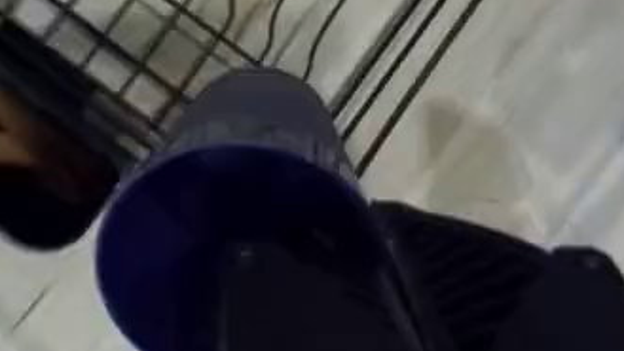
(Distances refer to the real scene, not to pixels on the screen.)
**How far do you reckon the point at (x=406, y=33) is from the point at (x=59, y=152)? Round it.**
Around 23 cm.

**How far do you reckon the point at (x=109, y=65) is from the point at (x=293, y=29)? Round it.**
Around 11 cm.

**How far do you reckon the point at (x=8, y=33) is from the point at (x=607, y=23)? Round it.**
Around 36 cm.

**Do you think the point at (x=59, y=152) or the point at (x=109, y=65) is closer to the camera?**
The point at (x=59, y=152).

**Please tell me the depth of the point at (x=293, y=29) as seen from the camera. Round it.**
Around 42 cm.

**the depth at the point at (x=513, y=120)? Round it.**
Around 45 cm.

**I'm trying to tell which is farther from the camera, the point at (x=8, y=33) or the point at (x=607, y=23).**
The point at (x=607, y=23).

